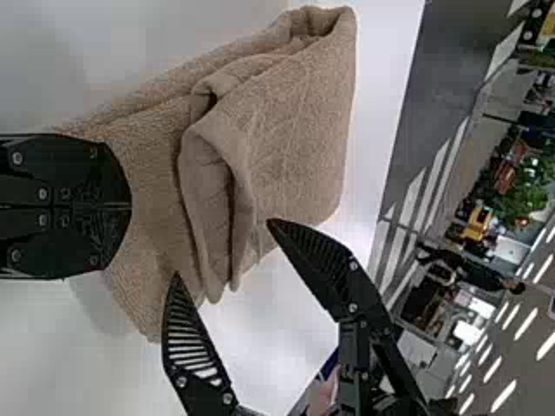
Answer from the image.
The camera sees the towel at (297, 139) at a depth of 10.0 in.
The camera sees the spot at (28, 42) at a depth of 5.7 in.
The camera sees the spot at (158, 370) at a depth of 12.3 in.
The camera sees the spot at (495, 309) at a depth of 322.3 in.
The camera sees the spot at (172, 84) at a depth of 7.9 in.
The camera sees the spot at (418, 82) at a depth of 127.7 in.
